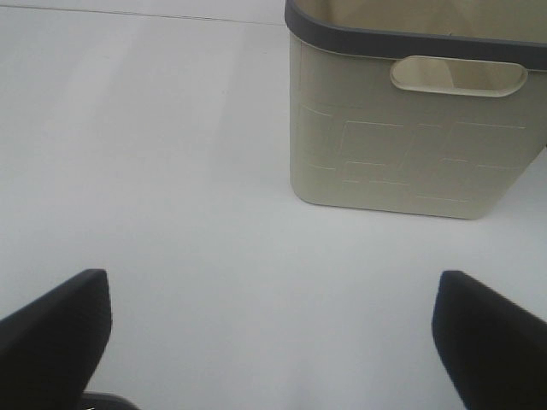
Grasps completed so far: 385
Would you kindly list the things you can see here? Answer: I can see a beige bin with a dark rim, a plain light-coloured surface, and dark gripper parts along the lower edges.
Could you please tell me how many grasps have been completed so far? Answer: 385 grasps
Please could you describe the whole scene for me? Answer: The camera looks across a mostly bare, pale grey-white surface. A beige bin with a dark rim and a handle on its side stands toward the upper right, partly cut off by the frame. Dark gripper parts show at the lower left and lower right.
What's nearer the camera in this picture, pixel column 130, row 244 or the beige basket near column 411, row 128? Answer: the beige basket near column 411, row 128
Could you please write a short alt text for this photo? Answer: A beige plastic bin with a dark rim sits on a pale, smooth surface, with dark gripper parts at the photo's lower edges.
